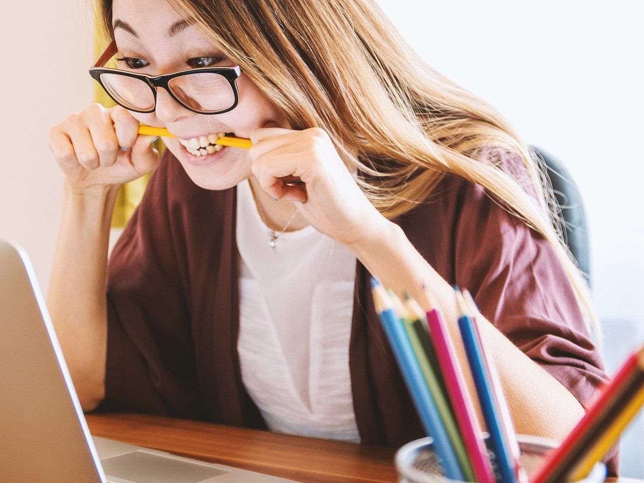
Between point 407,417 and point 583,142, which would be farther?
point 583,142

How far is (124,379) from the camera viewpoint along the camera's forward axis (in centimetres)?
115

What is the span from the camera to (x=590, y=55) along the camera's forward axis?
1.76 meters

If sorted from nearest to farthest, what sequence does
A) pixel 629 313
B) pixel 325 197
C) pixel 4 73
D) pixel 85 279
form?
pixel 325 197, pixel 85 279, pixel 629 313, pixel 4 73

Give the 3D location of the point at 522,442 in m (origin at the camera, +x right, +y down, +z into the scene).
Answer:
(0.09, 0.10, 0.38)

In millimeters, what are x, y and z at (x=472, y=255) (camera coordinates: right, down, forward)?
(188, 17, 997)

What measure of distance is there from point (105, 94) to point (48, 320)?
1.89 metres

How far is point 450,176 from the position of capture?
42.0 inches

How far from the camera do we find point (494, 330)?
0.79m

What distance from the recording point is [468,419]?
1.10 feet

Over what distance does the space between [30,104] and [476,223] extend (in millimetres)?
1971

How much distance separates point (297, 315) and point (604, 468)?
0.84m

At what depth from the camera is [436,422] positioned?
0.34m

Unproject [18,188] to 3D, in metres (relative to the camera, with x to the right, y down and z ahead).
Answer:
(-1.00, -0.18, 2.64)

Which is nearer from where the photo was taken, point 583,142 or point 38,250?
point 583,142

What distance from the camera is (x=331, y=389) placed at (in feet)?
3.73

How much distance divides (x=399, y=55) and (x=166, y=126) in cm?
32

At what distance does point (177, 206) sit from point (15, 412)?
2.67ft

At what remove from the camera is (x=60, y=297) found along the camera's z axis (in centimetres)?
118

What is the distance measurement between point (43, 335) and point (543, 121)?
1.55 meters

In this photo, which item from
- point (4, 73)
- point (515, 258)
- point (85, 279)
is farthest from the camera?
point (4, 73)

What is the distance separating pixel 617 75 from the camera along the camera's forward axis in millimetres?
1739

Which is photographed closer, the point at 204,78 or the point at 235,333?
the point at 204,78
